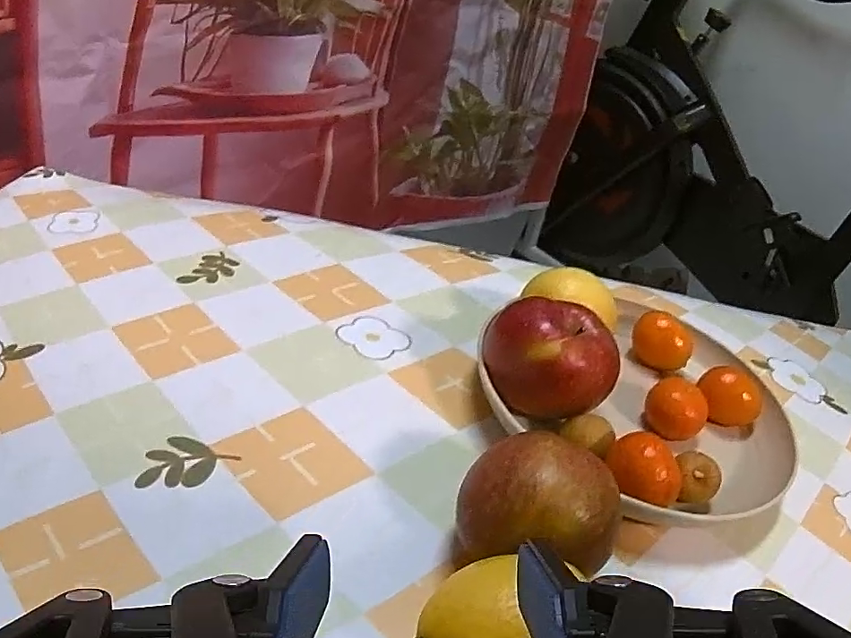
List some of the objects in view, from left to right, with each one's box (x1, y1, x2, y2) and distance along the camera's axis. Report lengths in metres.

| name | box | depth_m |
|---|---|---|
| reddish brown round fruit | [455, 431, 620, 576] | 0.236 |
| white plate | [478, 300, 797, 526] | 0.346 |
| red apple | [481, 297, 621, 420] | 0.309 |
| yellow lemon | [520, 268, 618, 331] | 0.367 |
| small brown fruit | [559, 413, 615, 458] | 0.314 |
| small orange fruit | [606, 431, 682, 506] | 0.288 |
| small orange fruit | [632, 310, 693, 372] | 0.393 |
| small orange fruit | [643, 376, 709, 440] | 0.342 |
| small brown fruit | [676, 451, 722, 505] | 0.304 |
| small orange fruit | [698, 366, 762, 427] | 0.366 |

